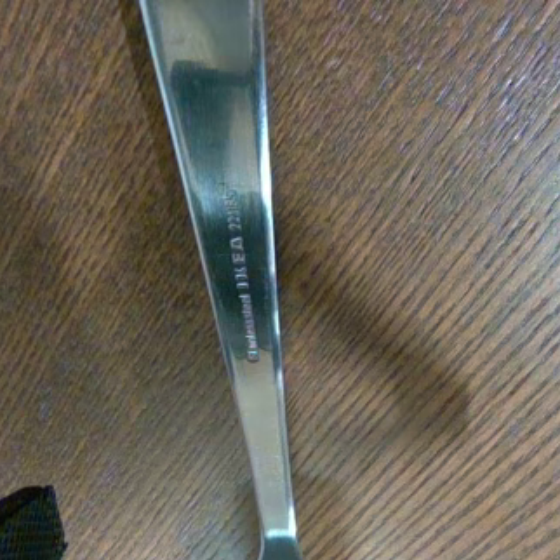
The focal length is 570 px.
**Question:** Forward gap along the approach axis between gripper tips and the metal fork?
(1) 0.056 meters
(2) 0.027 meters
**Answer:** (2)

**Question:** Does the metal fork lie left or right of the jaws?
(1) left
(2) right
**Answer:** (1)

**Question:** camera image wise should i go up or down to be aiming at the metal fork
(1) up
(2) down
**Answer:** (1)

